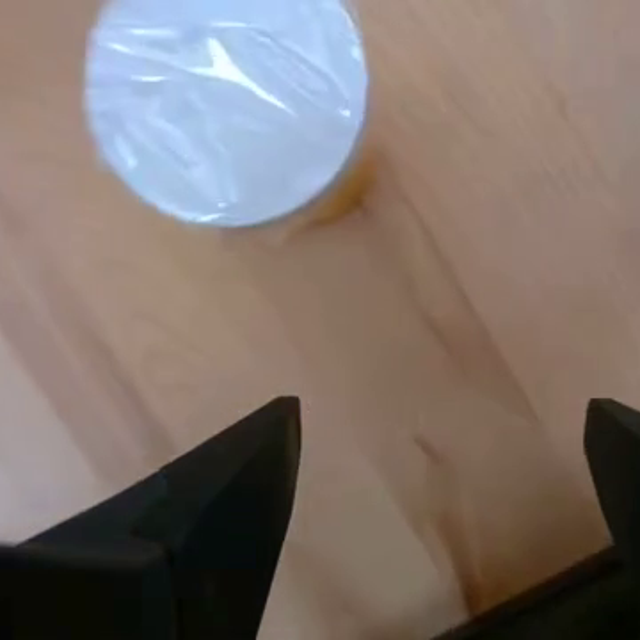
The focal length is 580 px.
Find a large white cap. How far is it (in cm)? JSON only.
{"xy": [226, 79], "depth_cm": 8.9}
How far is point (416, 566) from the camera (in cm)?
16.8
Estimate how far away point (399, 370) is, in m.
0.16
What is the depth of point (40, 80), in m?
0.15
